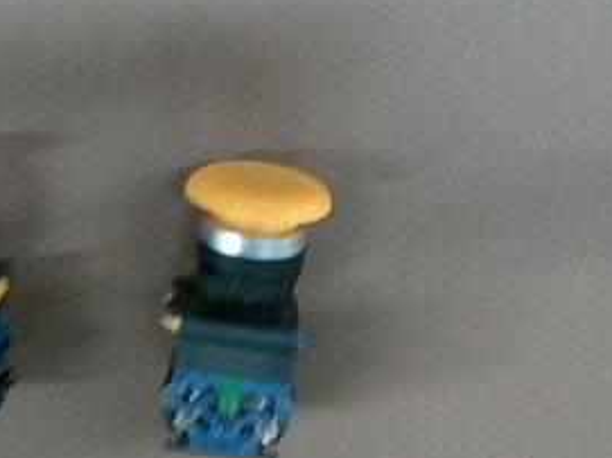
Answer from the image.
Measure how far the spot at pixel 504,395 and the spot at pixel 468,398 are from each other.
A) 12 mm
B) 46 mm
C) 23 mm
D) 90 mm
A

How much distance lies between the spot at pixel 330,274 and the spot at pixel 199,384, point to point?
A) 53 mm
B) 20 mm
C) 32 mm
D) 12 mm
A

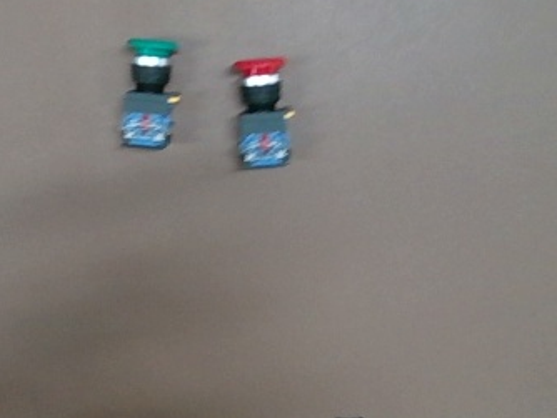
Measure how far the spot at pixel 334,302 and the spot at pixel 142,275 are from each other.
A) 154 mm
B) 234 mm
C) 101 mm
A

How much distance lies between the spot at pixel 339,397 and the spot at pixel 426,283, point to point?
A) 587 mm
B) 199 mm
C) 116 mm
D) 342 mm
C

